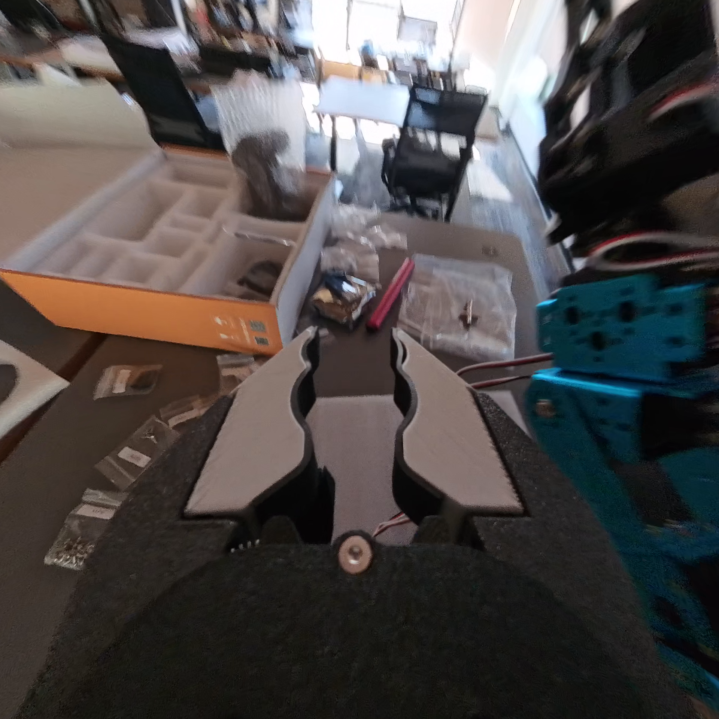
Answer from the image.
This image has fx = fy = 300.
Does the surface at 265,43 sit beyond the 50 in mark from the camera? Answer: yep
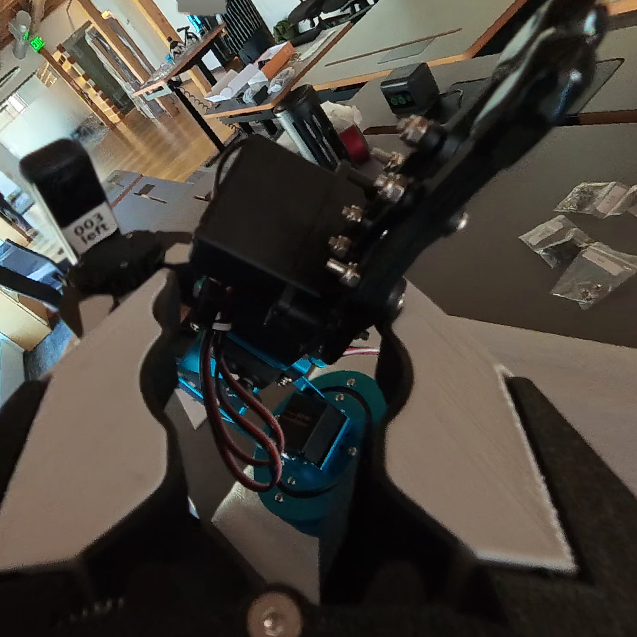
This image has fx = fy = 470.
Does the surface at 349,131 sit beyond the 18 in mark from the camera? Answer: yep
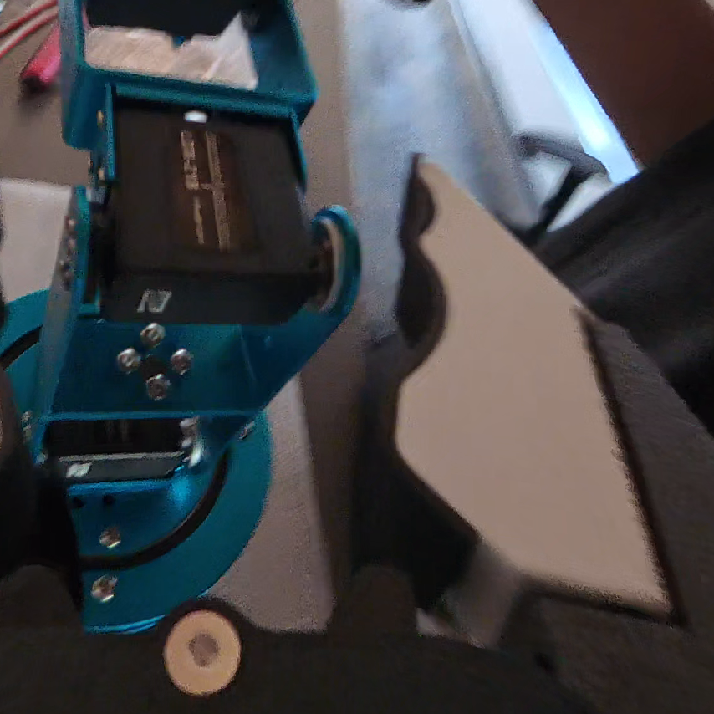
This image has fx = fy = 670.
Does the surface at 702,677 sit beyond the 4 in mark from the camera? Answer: nope
